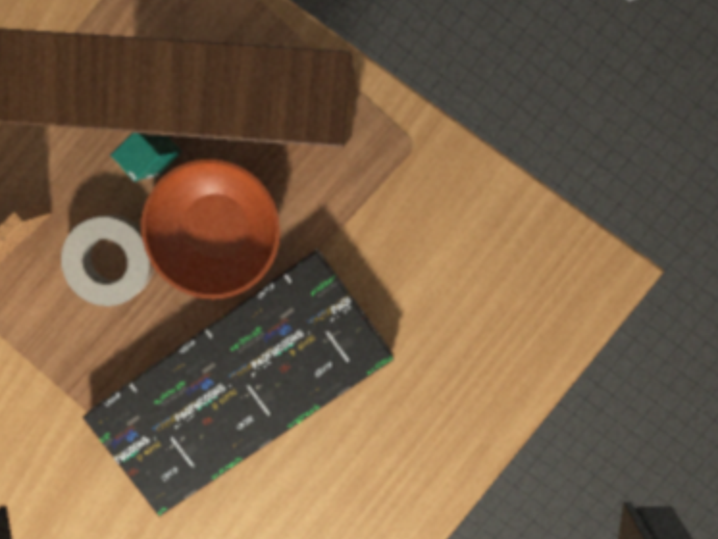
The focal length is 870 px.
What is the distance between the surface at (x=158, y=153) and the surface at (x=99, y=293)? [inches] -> About 4.8 in
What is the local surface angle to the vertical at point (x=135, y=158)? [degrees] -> About 89°
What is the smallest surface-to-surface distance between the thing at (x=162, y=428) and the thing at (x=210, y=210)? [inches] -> About 0.3 in
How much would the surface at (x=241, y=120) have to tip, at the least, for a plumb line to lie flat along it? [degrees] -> About 90°
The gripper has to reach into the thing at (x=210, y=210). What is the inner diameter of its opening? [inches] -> About 3.5 in
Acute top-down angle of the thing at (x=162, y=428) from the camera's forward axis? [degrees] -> About 53°
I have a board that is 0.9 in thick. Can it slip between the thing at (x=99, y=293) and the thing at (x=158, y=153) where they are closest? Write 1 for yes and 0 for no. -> 1
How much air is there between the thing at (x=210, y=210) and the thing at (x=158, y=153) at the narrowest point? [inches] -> About 0.2 in
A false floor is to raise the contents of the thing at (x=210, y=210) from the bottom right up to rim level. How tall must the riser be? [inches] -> About 0.9 in
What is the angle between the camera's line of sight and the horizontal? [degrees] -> About 80°
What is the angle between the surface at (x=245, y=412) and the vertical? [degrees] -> About 90°
